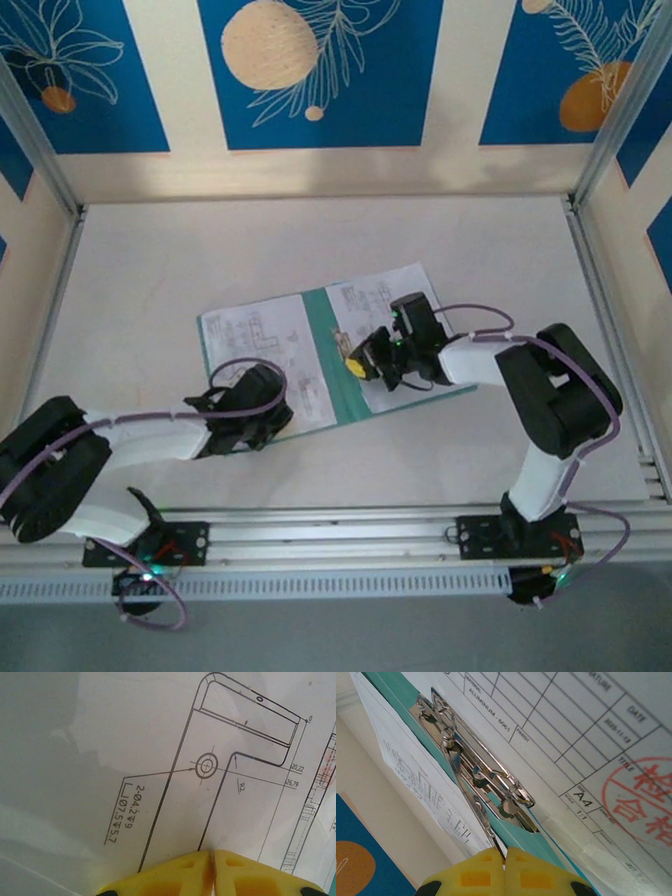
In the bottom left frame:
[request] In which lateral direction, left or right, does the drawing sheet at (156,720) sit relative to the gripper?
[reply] Easy: left.
